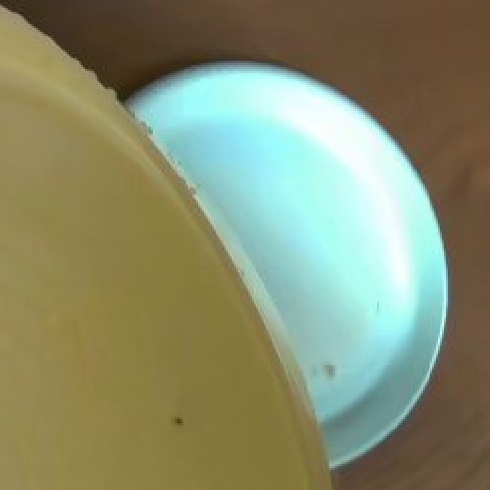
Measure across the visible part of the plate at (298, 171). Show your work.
Real size: about 18.1 cm
Edge pixels: (229, 64), (417, 395)
Size in the image = sqrt((417 - 229)^2 + (395 - 64)^2) = 381 px
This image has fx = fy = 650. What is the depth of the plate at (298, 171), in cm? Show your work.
Distance = focal length * real size / size in the image = 650 * 18.1 / 381 = 30.9 cm
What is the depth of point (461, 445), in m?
0.356
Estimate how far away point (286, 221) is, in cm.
31.5
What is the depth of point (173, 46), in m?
0.299
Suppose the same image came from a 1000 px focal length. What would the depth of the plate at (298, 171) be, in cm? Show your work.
Distance = focal length * real size / size in the image = 1000 * 18.1 / 381 = 47.5 cm
